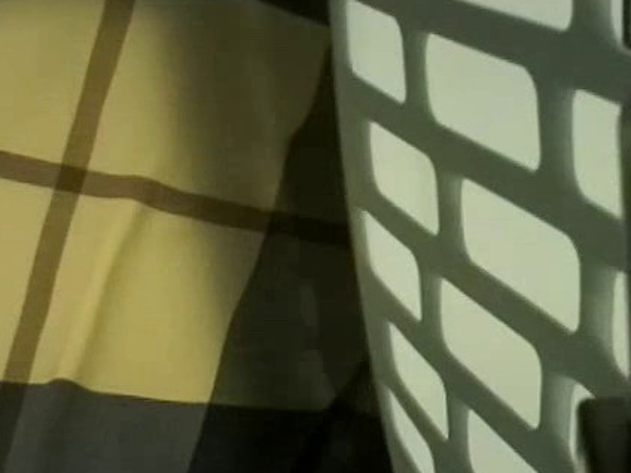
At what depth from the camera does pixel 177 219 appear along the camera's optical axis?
1.358 ft

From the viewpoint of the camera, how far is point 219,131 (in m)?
0.407

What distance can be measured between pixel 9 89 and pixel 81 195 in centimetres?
4.2

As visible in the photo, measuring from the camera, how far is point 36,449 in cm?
42.7

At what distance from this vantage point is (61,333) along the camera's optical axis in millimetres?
414

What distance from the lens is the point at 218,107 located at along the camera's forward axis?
40.3 centimetres

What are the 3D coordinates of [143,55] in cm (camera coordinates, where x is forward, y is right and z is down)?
(38.9, -5.5, -6.0)

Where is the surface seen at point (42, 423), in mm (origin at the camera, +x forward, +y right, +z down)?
(424, -98, 69)

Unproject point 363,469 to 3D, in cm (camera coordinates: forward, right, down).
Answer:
(48.6, 2.2, 10.4)

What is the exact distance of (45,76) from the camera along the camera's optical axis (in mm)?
380

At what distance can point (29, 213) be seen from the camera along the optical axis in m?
0.394

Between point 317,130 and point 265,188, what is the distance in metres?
0.029

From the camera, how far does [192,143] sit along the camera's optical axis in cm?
40.5

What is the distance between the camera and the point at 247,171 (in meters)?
0.416
